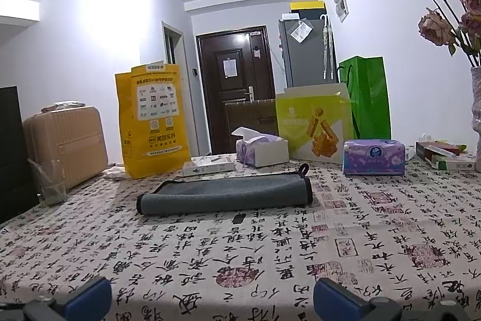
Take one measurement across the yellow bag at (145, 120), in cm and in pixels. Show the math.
Physical span ≈ 19.0 cm
Opposite edges: (119, 124), (184, 115)
Apparent span = √((184 − 119)² + (124 − 115)²) = 66 px
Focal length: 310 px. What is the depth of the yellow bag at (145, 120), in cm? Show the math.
Depth = focal length × physical span ÷ apparent span = 310 × 19.0 ÷ 66 = 89.2 cm
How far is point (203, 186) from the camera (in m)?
0.607
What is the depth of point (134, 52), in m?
2.858
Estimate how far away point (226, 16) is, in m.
4.420
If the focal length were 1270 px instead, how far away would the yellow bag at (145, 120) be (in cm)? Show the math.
Depth = focal length × physical span ÷ apparent span = 1270 × 19.0 ÷ 66 = 365.6 cm
